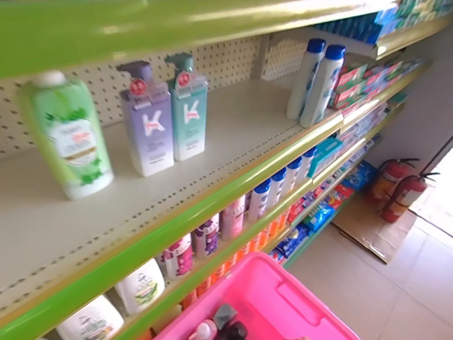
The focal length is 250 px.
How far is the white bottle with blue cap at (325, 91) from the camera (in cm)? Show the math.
Edges: (339, 44), (307, 127)
True size ~ 23.1 cm
Apparent size = sqrt((339 - 307)**2 + (127 - 44)**2) = 89 px
Depth = focal length * true size / apparent size = 250 * 23.1 / 89 = 64.9 cm
